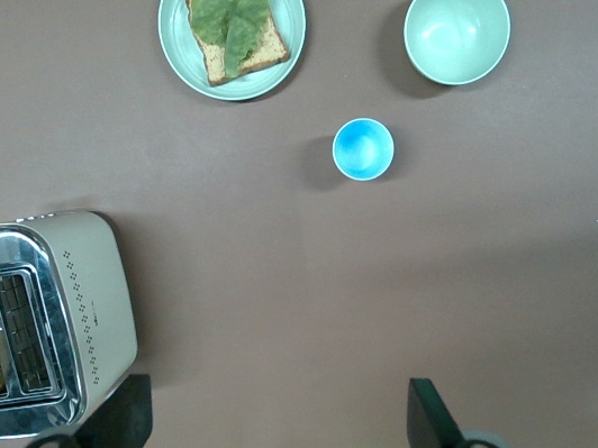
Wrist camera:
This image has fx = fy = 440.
How far into the scene is point 219,412, counting from the camera (cm)? Number only.
68.3
Which of these is closer to the viewer: point 565,416 or the toaster at 100,294?
toaster at 100,294
Please tell me the depth of point 431,411 as seen from the camera. (in cm) Number only.
12.4
